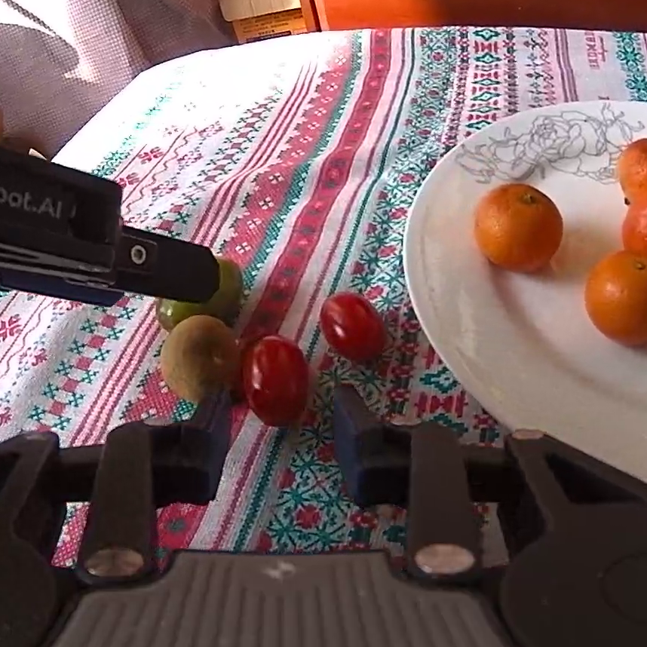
Answer: to be horizontally centred in the photo, the green fruit at 170,317 moves right.
The horizontal direction the green fruit at 170,317 must move in the image to reach the red tomato at 275,369 is right.
